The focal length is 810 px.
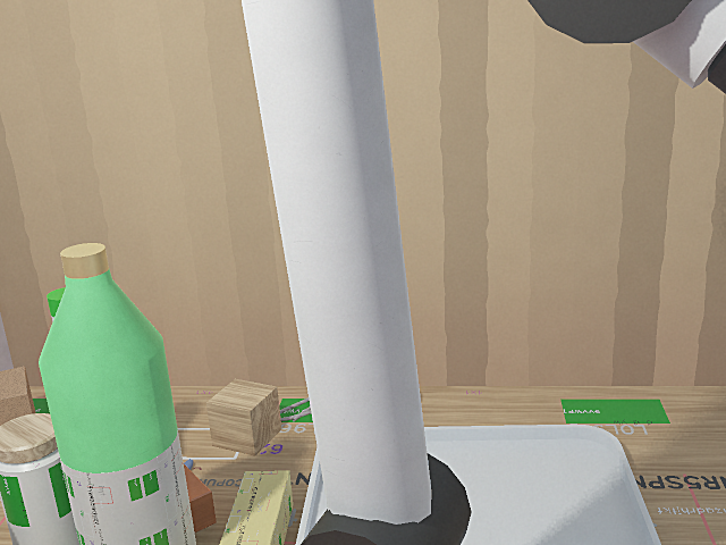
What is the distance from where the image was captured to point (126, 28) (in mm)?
1020

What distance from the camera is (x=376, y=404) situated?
1.511 feet

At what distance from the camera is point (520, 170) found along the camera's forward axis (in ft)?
3.379

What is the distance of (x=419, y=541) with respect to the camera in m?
0.488

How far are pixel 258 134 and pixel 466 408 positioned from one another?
0.436m

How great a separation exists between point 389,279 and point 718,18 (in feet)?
0.676

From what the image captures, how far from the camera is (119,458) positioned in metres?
0.593

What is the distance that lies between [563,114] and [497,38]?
0.124m

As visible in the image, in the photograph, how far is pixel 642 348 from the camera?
3.610ft

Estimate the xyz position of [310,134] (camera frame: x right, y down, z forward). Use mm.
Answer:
(-26, -69, 410)

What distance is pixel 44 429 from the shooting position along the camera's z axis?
67.2 cm

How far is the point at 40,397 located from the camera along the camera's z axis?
3.372ft

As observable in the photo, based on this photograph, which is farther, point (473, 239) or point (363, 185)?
point (473, 239)

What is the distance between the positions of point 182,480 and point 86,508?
7.2 centimetres

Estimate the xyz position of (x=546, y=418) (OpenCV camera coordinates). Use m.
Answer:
(0.208, 0.165, 0.911)
